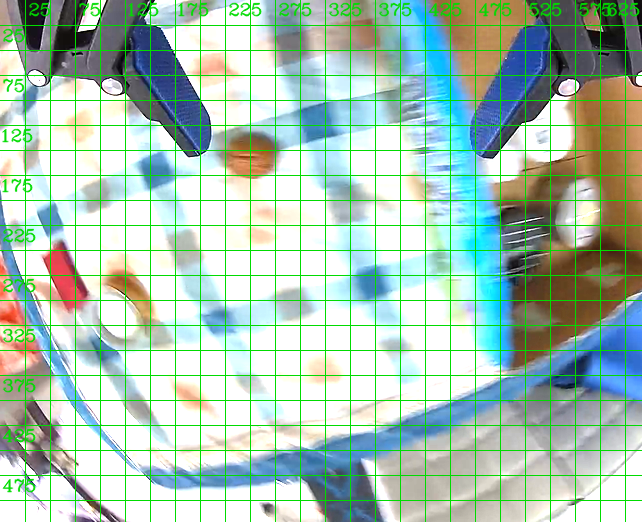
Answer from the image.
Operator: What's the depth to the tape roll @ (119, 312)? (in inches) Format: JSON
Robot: {"answer_in": 10.2}
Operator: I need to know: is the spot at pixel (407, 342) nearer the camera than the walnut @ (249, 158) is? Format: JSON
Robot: {"answer": false}
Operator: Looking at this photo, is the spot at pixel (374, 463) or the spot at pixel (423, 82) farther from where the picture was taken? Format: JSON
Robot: {"answer": "spot at pixel (374, 463)"}
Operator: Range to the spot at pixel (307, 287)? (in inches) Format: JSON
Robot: {"answer_in": 11.2}
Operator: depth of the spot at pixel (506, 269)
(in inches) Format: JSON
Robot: {"answer_in": 10.3}
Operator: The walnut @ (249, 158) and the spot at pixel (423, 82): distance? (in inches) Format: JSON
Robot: {"answer_in": 5.6}
